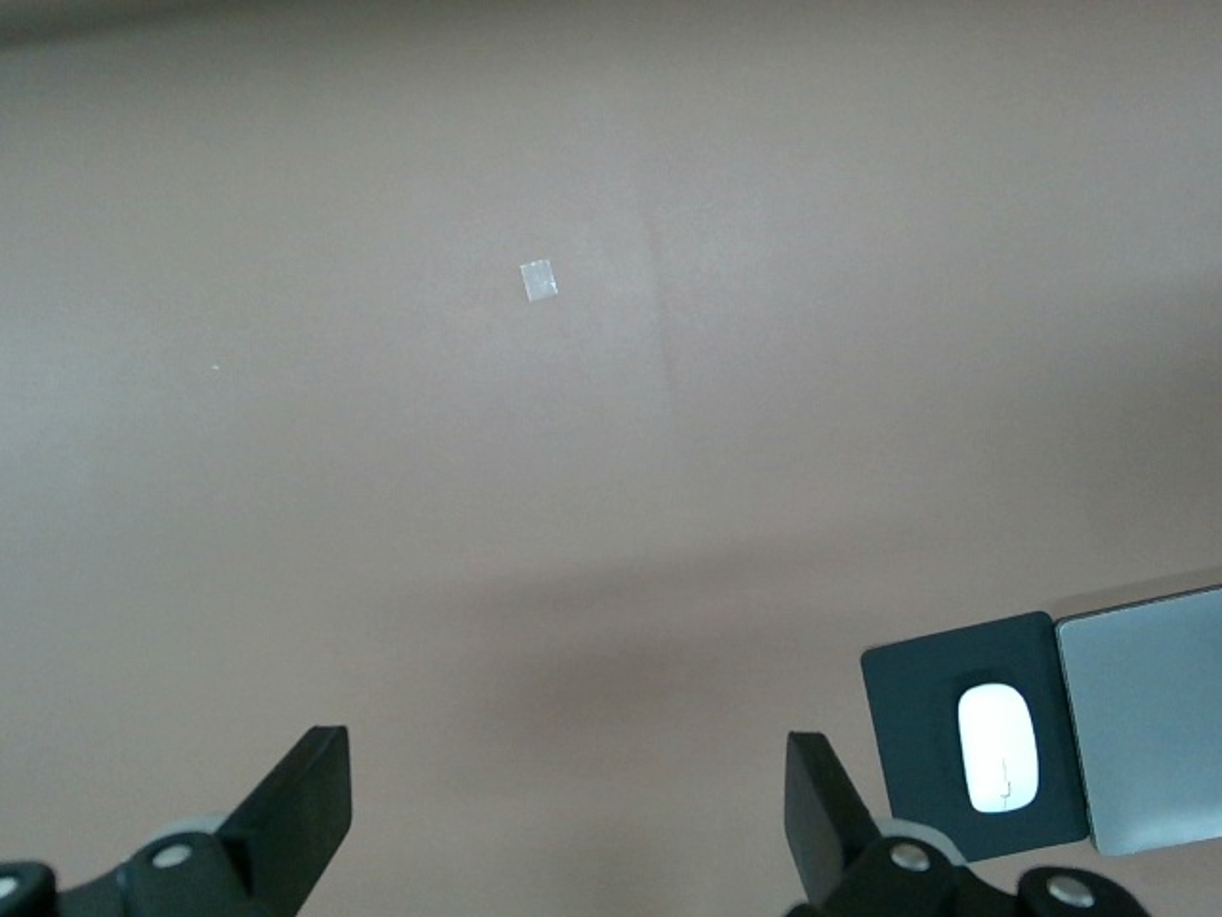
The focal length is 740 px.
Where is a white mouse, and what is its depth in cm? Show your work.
Pixel: (997, 747)
Edges: (990, 685), (1007, 810)
Apparent size = sqrt((1007 - 990)^2 + (810 - 685)^2) = 126 px
True size ≈ 11.1 cm
Distance = focal length * true size / apparent size = 740 * 11.1 / 126 = 65.2 cm
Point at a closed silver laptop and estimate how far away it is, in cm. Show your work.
Pixel: (1146, 717)
Edges: (1137, 605), (1179, 842)
Apparent size = sqrt((1179 - 1137)^2 + (842 - 605)^2) = 241 px
True size ≈ 21.1 cm
Distance = focal length * true size / apparent size = 740 * 21.1 / 241 = 64.8 cm
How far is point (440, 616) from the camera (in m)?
0.627
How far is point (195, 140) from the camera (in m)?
0.593
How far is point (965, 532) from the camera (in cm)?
61.1
